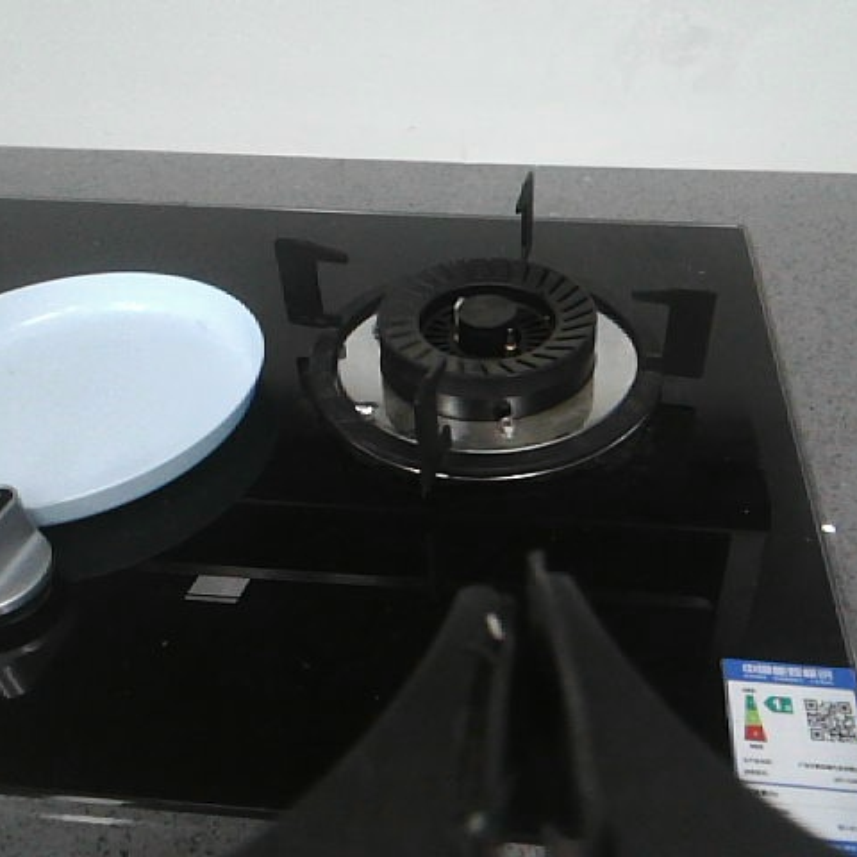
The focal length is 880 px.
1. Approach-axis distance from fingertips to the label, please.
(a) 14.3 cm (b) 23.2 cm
(a) 14.3 cm
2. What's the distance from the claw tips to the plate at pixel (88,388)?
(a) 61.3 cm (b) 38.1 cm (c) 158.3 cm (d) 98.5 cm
(b) 38.1 cm
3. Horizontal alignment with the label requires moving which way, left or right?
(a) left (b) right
(b) right
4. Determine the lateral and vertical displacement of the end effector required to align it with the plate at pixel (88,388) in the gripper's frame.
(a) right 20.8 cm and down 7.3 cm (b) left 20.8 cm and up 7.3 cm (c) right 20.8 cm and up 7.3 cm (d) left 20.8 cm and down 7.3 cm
(d) left 20.8 cm and down 7.3 cm
